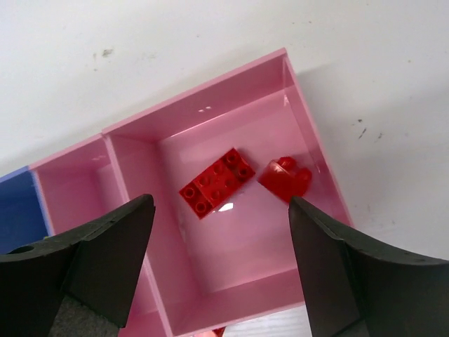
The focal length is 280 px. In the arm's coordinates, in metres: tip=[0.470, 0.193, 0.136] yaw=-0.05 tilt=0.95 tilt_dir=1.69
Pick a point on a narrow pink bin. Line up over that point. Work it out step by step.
Narrow pink bin: at (223, 268)
Where the gripper would land: (253, 193)
Offset right in the image ≈ -0.030 m
Offset up in the image ≈ -0.071 m
Image right, in the arm's axes = (cos(yaw), sin(yaw)) = (cos(-0.05), sin(-0.05)) = (0.999, -0.050)
Image up, in the arm's axes = (-sin(yaw), cos(yaw)) = (0.050, 0.999)
Move = offset right × image right + offset up × image up = -0.030 × (0.999, -0.050) + (-0.071) × (0.050, 0.999) = (-0.034, -0.069) m
New position = tip + move = (0.470, 0.193) + (-0.034, -0.069) = (0.436, 0.124) m
Distance to move = √((-0.034)² + (-0.069)²) = 0.077 m
Lined up already (within 0.02 m)? 0.077 ≥ 0.02, so no
